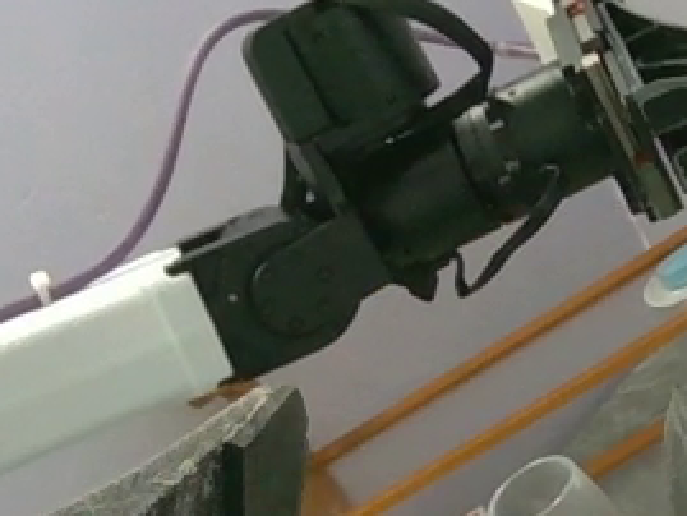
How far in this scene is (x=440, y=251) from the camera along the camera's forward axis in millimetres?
482

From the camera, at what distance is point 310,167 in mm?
461

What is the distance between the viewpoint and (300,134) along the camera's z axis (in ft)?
1.520

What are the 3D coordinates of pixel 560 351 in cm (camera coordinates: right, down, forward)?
(18.1, 7.8, 90.5)

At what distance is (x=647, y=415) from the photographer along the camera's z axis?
0.939 m

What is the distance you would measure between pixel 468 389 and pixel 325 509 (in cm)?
14.8

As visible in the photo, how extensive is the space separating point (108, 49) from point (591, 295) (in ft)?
1.340

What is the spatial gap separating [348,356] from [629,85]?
1.696ft

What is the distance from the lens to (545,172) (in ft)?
1.500

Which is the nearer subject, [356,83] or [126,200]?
[356,83]

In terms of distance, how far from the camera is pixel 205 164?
89.1cm

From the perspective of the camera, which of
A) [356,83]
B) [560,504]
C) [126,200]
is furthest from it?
[126,200]

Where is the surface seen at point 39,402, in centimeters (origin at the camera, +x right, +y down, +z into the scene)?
(-11.6, 5.6, 45.4)

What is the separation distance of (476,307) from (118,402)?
0.546 meters

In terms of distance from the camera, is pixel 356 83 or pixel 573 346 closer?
pixel 356 83

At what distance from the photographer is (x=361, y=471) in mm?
889

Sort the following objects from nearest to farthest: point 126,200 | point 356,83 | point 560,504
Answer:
1. point 356,83
2. point 560,504
3. point 126,200

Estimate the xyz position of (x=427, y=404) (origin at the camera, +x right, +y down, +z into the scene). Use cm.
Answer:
(6.9, 11.8, 88.6)

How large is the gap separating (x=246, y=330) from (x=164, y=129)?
1.474 ft

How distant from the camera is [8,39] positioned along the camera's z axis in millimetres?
839

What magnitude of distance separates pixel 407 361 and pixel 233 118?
242mm

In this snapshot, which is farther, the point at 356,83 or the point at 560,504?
the point at 560,504

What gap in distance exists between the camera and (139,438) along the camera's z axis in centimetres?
85.4
